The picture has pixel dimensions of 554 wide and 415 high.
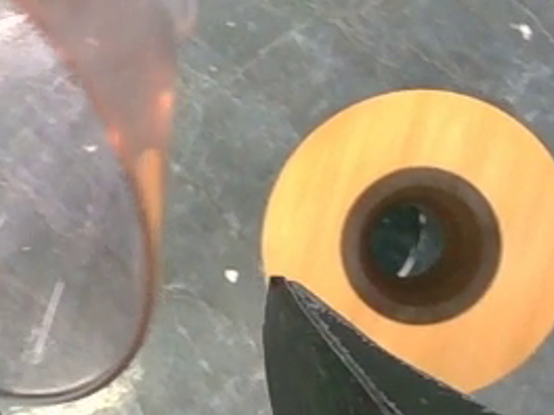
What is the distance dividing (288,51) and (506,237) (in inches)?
7.15

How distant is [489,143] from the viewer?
363 millimetres

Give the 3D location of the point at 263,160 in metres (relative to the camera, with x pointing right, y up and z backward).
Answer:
(-0.009, 0.026, -0.497)

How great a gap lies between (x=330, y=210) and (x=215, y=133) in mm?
152

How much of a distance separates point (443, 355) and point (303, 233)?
0.072 meters

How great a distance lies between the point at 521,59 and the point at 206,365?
0.775 ft

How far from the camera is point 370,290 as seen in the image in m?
0.360

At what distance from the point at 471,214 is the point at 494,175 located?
1.7cm

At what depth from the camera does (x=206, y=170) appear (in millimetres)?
494

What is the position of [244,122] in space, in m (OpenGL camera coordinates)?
(-0.019, 0.046, -0.495)

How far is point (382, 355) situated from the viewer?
11.3cm

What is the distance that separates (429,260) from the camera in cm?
37.7

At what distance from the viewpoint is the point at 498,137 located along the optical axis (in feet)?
1.190

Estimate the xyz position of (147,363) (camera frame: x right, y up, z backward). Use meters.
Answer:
(-0.072, -0.086, -0.495)

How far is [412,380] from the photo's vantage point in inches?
4.05

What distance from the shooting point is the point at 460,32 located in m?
0.504

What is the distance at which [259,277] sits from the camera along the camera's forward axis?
0.500 m
